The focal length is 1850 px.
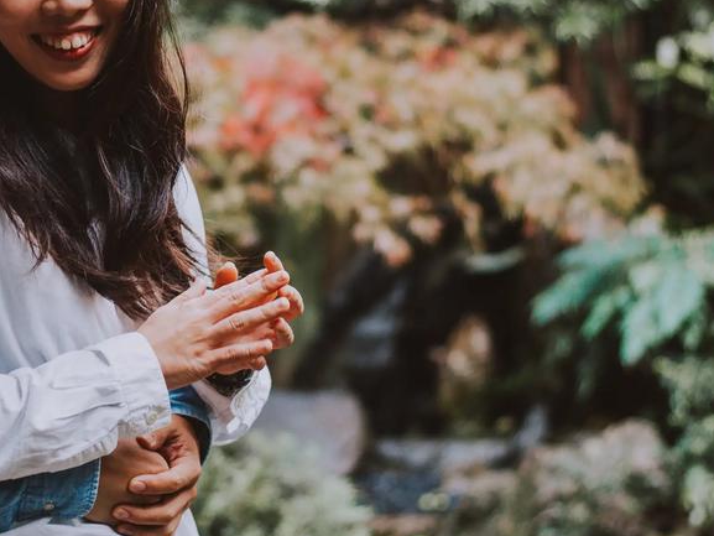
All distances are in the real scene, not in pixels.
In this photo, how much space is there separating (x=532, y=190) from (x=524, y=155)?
15 centimetres

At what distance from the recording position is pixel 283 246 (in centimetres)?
802

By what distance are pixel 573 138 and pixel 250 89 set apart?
138 cm

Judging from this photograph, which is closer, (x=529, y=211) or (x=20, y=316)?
(x=20, y=316)

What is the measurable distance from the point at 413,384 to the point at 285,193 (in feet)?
6.01

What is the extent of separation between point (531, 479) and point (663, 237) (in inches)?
48.9

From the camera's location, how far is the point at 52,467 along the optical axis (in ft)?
5.96

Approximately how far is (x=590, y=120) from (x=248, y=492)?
9.76 ft

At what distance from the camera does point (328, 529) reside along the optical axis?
20.3 feet

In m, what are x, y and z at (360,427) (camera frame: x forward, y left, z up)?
(8.03, -0.01, -0.68)

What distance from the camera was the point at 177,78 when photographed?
2411mm

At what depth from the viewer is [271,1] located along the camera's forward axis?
7700mm

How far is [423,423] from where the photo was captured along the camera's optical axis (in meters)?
8.42

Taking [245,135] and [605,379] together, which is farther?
[605,379]

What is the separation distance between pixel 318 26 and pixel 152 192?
5.21m

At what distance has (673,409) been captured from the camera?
7.02 metres

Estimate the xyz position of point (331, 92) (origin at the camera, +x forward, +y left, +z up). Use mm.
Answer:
(6991, 98, 662)

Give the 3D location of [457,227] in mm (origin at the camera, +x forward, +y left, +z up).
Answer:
(8386, -444, 185)

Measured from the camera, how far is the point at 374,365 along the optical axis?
836 cm

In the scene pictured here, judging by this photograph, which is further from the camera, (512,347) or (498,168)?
(512,347)

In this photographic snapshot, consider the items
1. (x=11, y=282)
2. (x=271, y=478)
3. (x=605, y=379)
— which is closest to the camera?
(x=11, y=282)

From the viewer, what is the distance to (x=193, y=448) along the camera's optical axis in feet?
6.58

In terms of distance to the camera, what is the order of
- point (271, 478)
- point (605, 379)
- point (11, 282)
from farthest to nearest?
point (605, 379)
point (271, 478)
point (11, 282)
